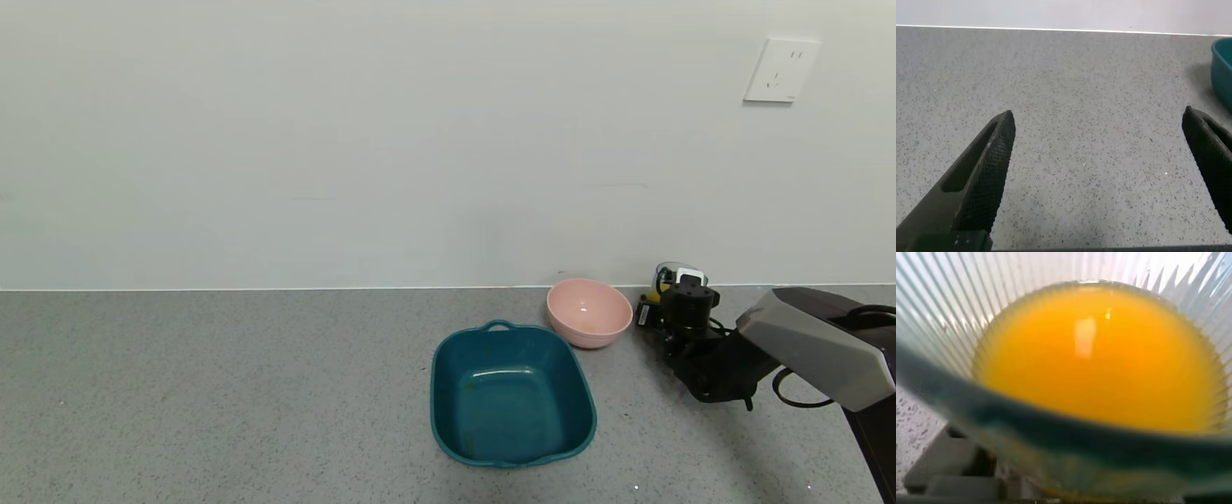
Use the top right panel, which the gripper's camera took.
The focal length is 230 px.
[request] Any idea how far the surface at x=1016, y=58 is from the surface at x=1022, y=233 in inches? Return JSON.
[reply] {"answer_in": 15.0}
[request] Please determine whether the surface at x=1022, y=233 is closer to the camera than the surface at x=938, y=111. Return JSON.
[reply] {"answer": true}
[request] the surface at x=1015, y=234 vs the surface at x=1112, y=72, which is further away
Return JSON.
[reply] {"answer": "surface at x=1112, y=72"}
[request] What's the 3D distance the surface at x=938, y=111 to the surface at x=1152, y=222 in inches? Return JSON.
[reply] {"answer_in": 14.4}
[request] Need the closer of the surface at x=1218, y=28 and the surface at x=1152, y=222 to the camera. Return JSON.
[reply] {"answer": "surface at x=1152, y=222"}
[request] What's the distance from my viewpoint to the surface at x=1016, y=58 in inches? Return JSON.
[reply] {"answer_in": 20.2}
